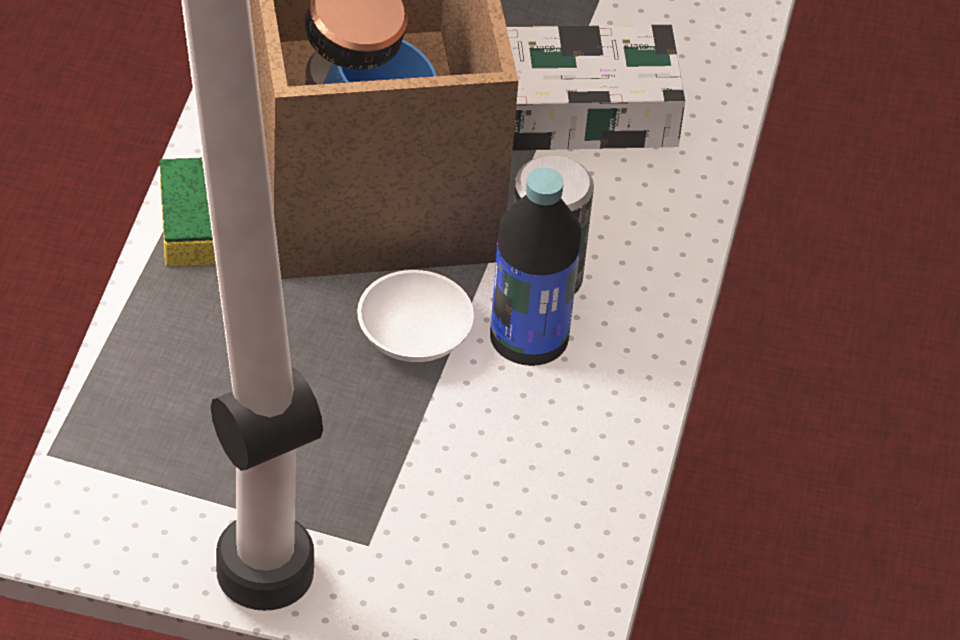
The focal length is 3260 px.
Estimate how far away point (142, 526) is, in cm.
261.5
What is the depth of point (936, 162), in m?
3.969
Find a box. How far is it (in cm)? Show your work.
Pixel: (597, 87)
Opposite edges: (594, 26), (597, 148)
Span in the image = √((597 − 594)² + (148 − 26)²) = 122 px
Real span ≈ 11.3 cm
Depth = focal length × real span ÷ span in the image = 3260 × 11.3 ÷ 122 = 302.0 cm
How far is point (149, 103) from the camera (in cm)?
396.0
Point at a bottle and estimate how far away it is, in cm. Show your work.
Pixel: (535, 273)
Opposite edges: (496, 262), (576, 270)
Span in the image = √((576 − 496)² + (270 − 262)²) = 80 px
Real span ≈ 6.6 cm
Depth = focal length × real span ÷ span in the image = 3260 × 6.6 ÷ 80 = 268.9 cm
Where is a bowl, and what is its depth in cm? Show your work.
Pixel: (415, 315)
Opposite edges: (358, 316), (473, 316)
Span in the image = 473 − 358 = 115 px
Real span ≈ 9.7 cm
Depth = focal length × real span ÷ span in the image = 3260 × 9.7 ÷ 115 = 275.0 cm
